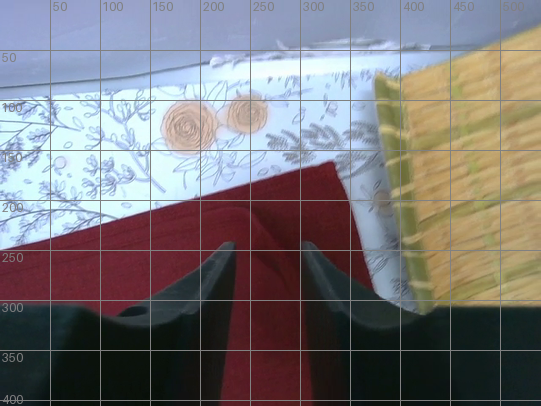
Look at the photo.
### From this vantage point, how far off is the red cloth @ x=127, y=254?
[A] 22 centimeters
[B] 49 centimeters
A

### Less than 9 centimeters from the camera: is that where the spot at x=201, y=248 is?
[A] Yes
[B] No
B

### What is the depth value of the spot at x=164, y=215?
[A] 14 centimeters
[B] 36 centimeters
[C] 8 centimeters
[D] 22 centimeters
D

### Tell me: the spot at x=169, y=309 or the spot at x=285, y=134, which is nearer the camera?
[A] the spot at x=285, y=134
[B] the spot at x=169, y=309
B

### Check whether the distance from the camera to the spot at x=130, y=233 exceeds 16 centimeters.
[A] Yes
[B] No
A

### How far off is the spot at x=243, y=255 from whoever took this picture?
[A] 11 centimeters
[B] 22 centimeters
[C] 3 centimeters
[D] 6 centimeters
B

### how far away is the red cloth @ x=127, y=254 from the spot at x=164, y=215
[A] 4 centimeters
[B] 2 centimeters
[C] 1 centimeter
A

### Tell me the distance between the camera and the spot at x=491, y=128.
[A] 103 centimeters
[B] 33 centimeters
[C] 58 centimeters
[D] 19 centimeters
D

